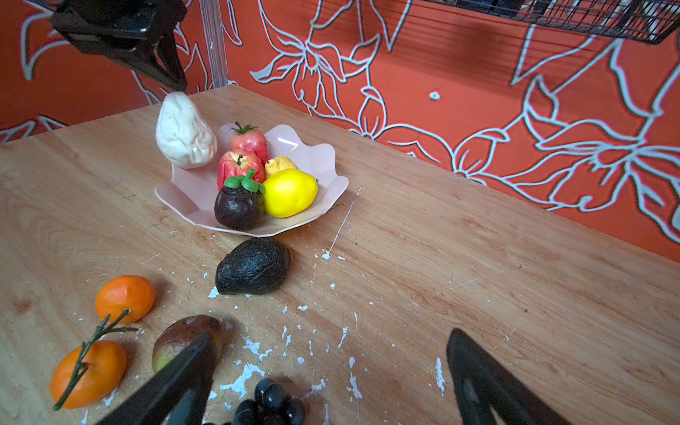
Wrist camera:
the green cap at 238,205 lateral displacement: Left by 4.6 in.
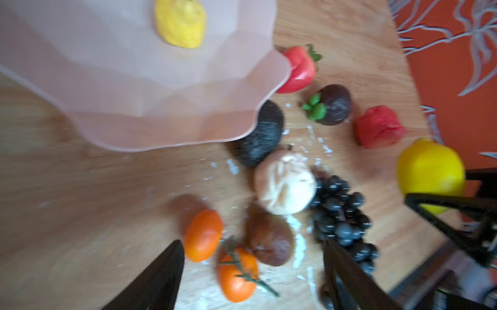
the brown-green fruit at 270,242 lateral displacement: Right by 0.7 in.
